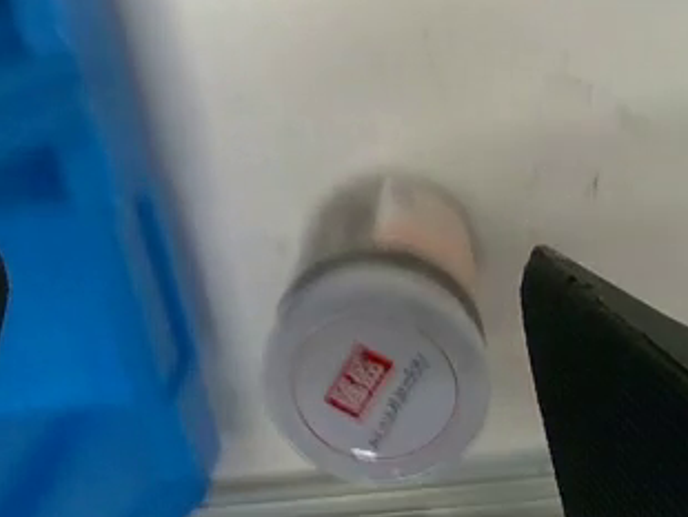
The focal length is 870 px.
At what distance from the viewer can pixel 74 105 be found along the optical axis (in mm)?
247

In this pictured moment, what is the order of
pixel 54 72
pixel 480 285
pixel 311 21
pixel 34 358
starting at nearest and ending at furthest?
pixel 54 72 < pixel 311 21 < pixel 480 285 < pixel 34 358

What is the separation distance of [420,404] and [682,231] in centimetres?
13.1

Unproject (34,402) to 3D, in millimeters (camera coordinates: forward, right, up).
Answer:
(358, -127, -59)

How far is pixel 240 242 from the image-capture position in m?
0.323

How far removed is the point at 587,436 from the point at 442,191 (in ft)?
0.637

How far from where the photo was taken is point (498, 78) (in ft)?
0.950

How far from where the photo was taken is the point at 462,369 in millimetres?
226

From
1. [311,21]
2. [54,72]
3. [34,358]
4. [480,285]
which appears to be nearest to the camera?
[54,72]

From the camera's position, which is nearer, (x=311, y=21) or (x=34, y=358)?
(x=311, y=21)

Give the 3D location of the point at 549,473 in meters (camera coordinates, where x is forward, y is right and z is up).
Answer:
(0.353, 0.079, -0.083)

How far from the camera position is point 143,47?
296mm

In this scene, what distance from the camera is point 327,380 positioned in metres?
0.231

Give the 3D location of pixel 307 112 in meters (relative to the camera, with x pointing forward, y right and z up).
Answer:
(0.300, -0.013, 0.051)

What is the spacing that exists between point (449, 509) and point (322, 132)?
6.48 inches

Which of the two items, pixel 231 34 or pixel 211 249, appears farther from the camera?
pixel 211 249

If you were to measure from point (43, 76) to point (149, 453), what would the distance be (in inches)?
5.18

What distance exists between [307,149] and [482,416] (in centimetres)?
11.9

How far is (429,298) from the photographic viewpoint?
0.730 ft

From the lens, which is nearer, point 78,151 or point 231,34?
point 78,151

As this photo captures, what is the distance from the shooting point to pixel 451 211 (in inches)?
11.86

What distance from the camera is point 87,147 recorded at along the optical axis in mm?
255

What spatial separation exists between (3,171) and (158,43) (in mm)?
79
